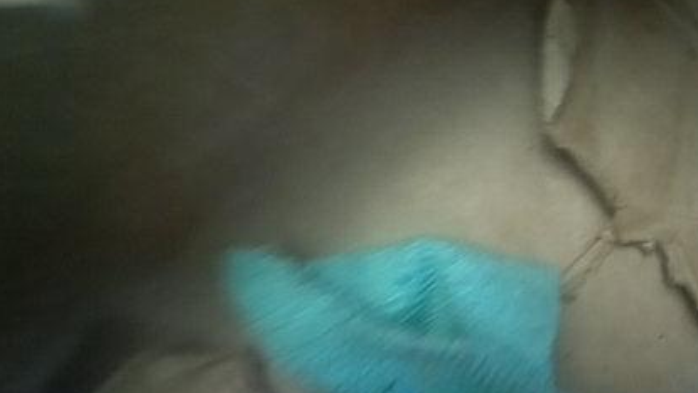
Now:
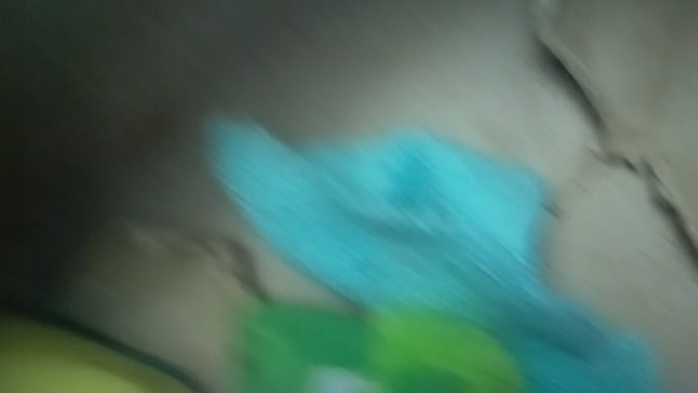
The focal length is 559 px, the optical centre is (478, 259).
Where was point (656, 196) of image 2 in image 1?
[668, 277]
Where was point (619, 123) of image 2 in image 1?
[628, 209]
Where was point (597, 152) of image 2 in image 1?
[607, 237]
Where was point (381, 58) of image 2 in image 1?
[388, 157]
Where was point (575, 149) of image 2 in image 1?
[586, 235]
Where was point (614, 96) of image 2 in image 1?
[622, 183]
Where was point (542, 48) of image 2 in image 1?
[548, 141]
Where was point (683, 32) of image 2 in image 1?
[687, 113]
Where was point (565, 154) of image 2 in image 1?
[576, 240]
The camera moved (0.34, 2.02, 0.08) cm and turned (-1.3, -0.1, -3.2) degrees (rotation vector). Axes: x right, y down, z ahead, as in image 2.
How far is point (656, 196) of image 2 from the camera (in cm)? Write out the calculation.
Same point in image 1: (668, 277)
Lens distortion: small
Without the rotation = (668, 277) rotated by (1.3, 0.1, 3.2) degrees = (668, 275)
Disparity in y = 275 - 196 = 79 px
Pixels from centre = 275 - 259 = 16 px
Depth = (focal length · move down - pixels from centre · move ahead) / disparity = (559 · 2.02 - 16 · 0.08) / 79 = (1129.18 - 1.28) / 79 = 1127.9 / 79 = 14.3 cm
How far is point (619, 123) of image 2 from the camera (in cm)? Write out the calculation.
Same point in image 1: (628, 209)
Lens distortion: small
Without the rotation = (628, 209) rotated by (1.3, 0.1, 3.2) degrees = (632, 205)
Disparity in y = 205 - 123 = 82 px
Pixels from centre = 205 - 259 = -54 px
Depth = (focal length · move down - pixels from centre · move ahead) / disparity = (559 · 2.02 - (-54) · 0.08) / 82 = (1129.18 - (-4.32)) / 82 = 1133.5 / 82 = 13.8 cm
